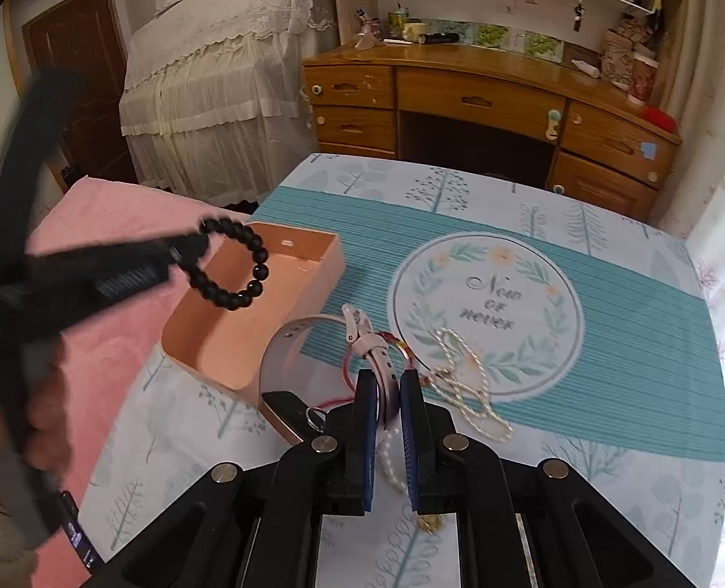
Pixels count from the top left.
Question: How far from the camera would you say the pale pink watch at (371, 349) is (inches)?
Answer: about 5.2 inches

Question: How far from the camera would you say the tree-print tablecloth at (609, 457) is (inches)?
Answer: about 7.6 inches

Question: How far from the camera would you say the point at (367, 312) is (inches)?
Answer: about 12.5 inches

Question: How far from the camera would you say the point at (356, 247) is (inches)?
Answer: about 14.8 inches

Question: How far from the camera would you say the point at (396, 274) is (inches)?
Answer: about 13.5 inches

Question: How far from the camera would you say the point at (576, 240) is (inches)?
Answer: about 13.7 inches

